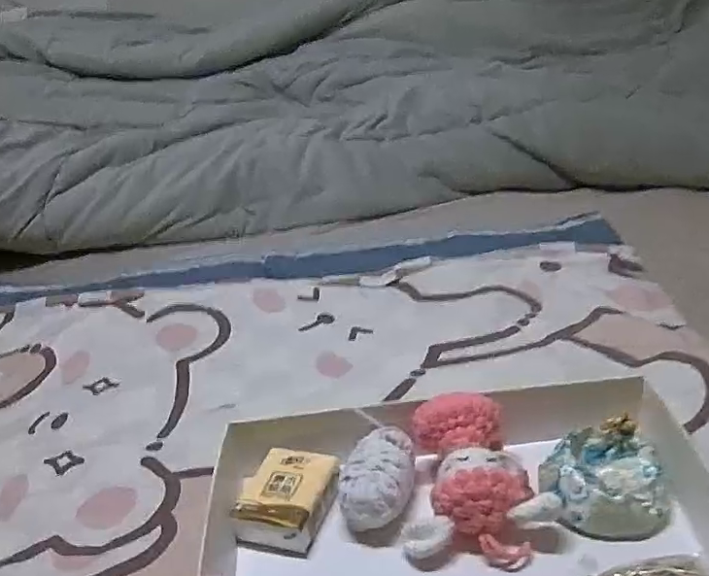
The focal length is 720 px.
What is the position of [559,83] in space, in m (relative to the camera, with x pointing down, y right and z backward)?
(-0.318, 0.297, -1.034)

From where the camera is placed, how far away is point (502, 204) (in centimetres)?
95.9

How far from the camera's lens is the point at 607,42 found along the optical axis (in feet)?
3.778

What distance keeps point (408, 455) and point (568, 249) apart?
0.391 meters

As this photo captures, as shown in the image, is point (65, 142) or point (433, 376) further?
point (65, 142)

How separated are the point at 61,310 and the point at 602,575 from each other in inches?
24.70

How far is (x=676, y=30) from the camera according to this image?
1162mm

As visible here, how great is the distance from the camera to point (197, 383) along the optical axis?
2.109 feet

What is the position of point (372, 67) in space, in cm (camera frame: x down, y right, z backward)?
(-35.6, 2.0, -113.1)

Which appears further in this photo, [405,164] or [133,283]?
[405,164]

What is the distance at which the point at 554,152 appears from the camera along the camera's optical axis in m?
0.973

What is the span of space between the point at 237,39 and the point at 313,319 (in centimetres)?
70.1

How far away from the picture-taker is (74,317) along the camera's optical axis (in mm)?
749

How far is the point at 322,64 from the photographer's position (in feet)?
3.810

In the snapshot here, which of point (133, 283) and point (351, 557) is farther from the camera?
point (133, 283)

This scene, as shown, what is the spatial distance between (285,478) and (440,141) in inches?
24.11

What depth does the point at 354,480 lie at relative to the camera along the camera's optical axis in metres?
0.461

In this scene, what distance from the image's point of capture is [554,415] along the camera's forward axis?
523mm

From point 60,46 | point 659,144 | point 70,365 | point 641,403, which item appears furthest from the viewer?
point 60,46

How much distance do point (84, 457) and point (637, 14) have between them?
1136 mm

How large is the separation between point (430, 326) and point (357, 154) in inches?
14.35

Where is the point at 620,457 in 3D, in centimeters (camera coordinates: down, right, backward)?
(11.6, 18.4, -46.7)

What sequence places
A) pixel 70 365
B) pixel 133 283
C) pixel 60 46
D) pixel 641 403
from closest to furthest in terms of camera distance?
pixel 641 403
pixel 70 365
pixel 133 283
pixel 60 46
